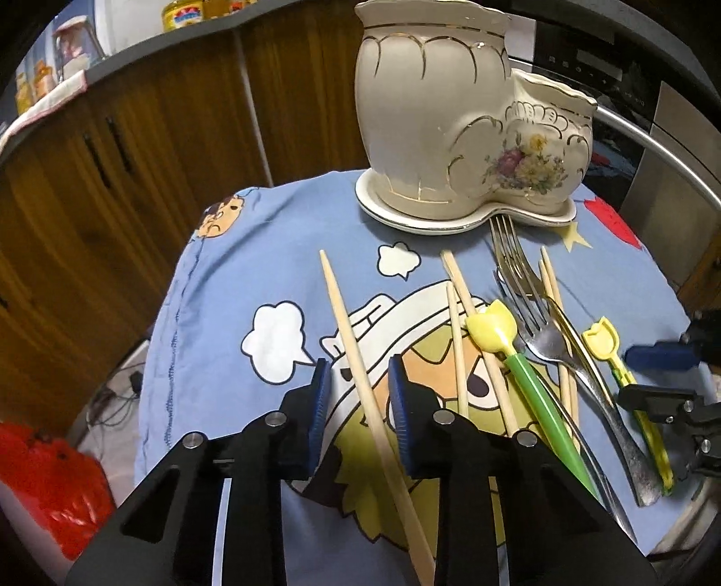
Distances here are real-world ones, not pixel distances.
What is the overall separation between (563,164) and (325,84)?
513 millimetres

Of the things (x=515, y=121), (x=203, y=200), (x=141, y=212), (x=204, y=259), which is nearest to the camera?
(x=515, y=121)

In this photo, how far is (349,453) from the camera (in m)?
0.10

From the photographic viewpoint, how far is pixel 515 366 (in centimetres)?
11.4

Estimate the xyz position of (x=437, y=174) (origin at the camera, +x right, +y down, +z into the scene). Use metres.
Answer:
(0.041, -0.066, 0.134)

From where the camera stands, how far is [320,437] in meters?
0.08

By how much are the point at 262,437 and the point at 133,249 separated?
27.92 inches

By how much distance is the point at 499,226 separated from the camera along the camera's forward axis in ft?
0.56

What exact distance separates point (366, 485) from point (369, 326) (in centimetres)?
7.9

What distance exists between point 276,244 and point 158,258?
24.83 inches

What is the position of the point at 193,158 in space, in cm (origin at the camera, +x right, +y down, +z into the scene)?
(-42.3, -35.3, 54.4)

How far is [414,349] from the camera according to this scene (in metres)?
0.13

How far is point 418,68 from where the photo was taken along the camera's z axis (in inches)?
3.54

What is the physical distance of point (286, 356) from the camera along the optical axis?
133 millimetres

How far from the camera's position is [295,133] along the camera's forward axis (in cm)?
59.0

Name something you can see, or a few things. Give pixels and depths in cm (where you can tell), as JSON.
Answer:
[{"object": "blue cartoon cloth", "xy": [216, 315], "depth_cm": 14.7}, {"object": "lone chopstick", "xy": [357, 364], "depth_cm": 13.0}, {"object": "cream ceramic two-pot utensil holder", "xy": [450, 135], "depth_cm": 11.1}, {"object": "red bag", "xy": [54, 487]}, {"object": "steel handle", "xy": [666, 148]}]

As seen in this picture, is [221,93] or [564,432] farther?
[221,93]

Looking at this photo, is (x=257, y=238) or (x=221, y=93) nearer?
(x=257, y=238)
